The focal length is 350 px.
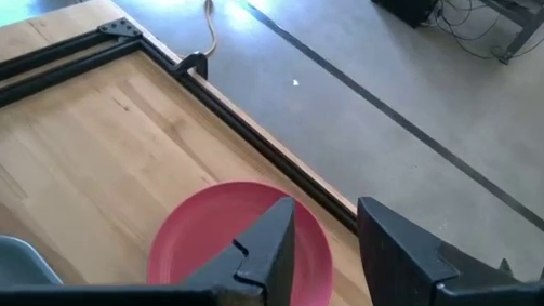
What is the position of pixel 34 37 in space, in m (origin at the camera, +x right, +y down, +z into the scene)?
(-0.449, -0.219, 0.691)

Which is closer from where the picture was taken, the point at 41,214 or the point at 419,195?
the point at 41,214

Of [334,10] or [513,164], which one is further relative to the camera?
[334,10]

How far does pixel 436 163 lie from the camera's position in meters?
1.855

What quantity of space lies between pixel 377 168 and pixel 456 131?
26.27 inches

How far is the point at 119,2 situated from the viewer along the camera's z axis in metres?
2.184

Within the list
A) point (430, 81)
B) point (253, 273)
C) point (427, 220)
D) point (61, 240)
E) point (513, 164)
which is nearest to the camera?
point (253, 273)

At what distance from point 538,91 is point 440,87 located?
866 millimetres

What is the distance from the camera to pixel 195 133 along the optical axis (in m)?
0.633

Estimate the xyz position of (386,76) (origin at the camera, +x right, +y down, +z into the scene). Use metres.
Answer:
(0.752, -0.501, 2.233)

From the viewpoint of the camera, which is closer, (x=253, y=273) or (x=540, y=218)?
(x=253, y=273)

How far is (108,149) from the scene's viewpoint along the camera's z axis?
1.921ft

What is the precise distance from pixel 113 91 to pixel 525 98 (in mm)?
2726

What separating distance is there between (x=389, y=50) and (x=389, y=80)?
33.4 cm

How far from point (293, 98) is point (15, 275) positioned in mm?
1632

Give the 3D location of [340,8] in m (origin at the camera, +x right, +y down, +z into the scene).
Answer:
(0.525, -1.108, 2.632)

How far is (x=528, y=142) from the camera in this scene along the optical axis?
6.896 feet

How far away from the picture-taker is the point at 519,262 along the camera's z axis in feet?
5.182

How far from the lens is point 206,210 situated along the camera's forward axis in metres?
0.539

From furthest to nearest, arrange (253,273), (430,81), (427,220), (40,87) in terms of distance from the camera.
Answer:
(430,81) → (427,220) → (40,87) → (253,273)

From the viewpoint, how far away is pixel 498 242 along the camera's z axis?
162.3 cm

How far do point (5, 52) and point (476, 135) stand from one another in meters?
2.222

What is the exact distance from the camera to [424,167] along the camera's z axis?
5.999ft
